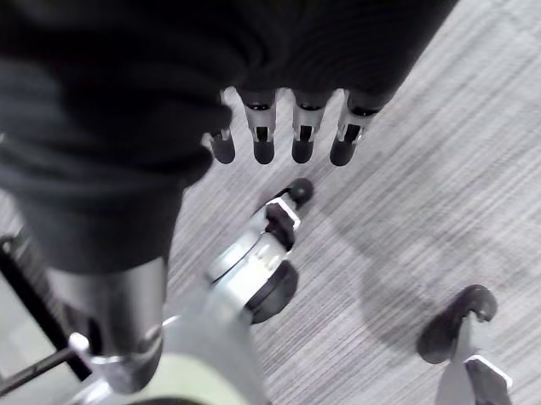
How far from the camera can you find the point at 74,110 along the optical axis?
1.83 inches

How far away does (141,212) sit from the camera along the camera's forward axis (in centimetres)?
6.7

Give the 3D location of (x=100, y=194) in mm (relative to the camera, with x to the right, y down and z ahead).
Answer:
(-44, -2, 65)

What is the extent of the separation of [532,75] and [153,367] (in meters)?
0.726

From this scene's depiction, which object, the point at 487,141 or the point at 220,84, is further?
the point at 487,141

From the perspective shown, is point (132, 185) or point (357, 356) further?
point (357, 356)

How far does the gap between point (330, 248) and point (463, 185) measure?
28.5cm

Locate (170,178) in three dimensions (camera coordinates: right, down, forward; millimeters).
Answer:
(-25, -6, 64)

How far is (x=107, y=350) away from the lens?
0.108 metres

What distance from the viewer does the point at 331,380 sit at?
0.590m

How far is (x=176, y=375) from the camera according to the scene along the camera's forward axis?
18.2cm

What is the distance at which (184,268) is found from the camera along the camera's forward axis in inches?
25.36

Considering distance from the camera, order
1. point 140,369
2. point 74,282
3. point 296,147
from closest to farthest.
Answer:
point 74,282
point 140,369
point 296,147

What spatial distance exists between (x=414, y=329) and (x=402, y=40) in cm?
63.4

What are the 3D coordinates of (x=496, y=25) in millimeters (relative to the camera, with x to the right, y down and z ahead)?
(422, -331, 496)

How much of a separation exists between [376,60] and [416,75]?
0.561m

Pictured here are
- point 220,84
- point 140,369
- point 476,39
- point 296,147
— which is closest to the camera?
point 220,84

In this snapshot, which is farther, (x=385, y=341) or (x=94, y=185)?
(x=385, y=341)

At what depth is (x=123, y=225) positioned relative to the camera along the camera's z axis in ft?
0.228

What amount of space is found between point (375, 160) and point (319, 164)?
0.371 feet

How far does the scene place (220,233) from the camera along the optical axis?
0.621 m

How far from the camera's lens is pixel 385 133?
54.5cm

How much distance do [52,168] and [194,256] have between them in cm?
61.1
